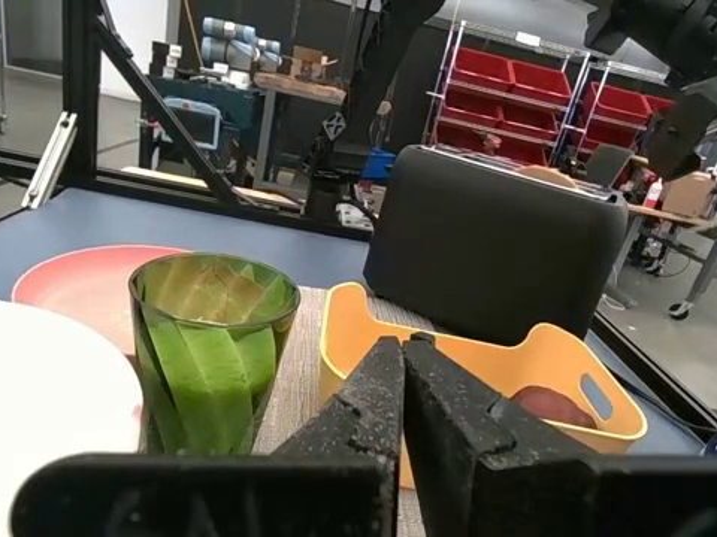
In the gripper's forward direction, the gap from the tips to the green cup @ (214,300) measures 7.0 in.
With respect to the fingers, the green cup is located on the left.
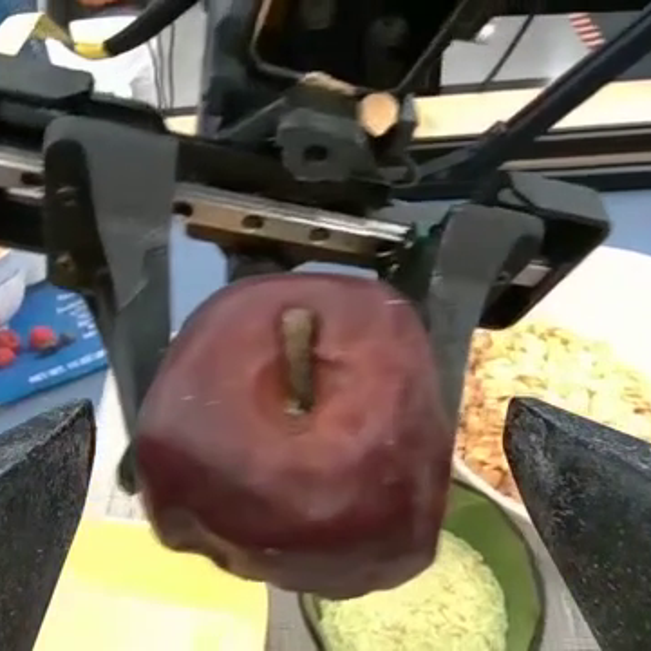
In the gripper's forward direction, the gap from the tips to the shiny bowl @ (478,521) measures 4.0 in.
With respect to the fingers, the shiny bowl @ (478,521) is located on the right.
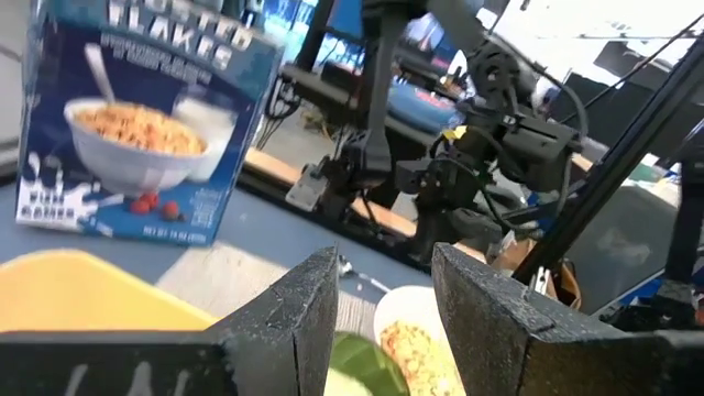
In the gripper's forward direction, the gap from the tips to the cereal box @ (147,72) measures 10.7 in.
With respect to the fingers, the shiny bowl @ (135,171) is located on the left.
